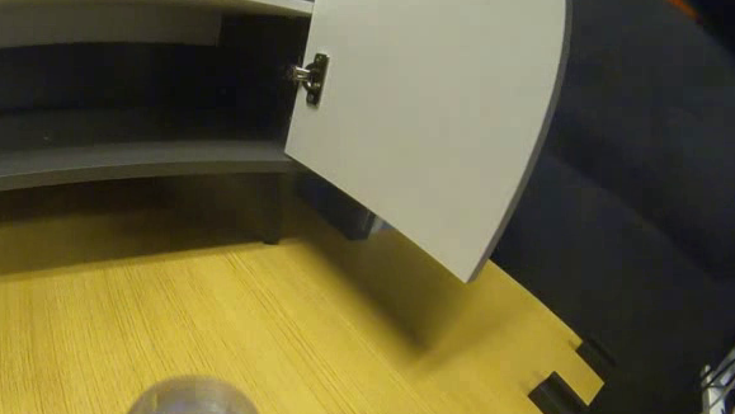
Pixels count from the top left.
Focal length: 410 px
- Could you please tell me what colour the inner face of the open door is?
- Light grey
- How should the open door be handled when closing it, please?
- Push it gently along its hinge swing
- If I'm looking through this camera, how far away is the surface at (363, 321), in centimetres? Round it. Spell it out.
- Thirty-seven centimetres.
- Work out how far the cabinet at pixel (69, 159) is from the surface at (251, 169). Measure in centimetres. Round it. Spell it out.
- Seventeen centimetres.
- How far are the surface at (363, 321) and the surface at (295, 276) from each other, in centimetres? Round it. Spell it out.
- Nine centimetres.
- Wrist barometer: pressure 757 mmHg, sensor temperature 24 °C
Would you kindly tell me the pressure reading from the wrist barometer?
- 757 mmHg
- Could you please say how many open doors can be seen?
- There is one open door.
- How far into the scene is the cabinet at pixel (69, 159), counting from the camera, in centimetres? Round it. Spell it out.
- Twenty-seven centimetres.
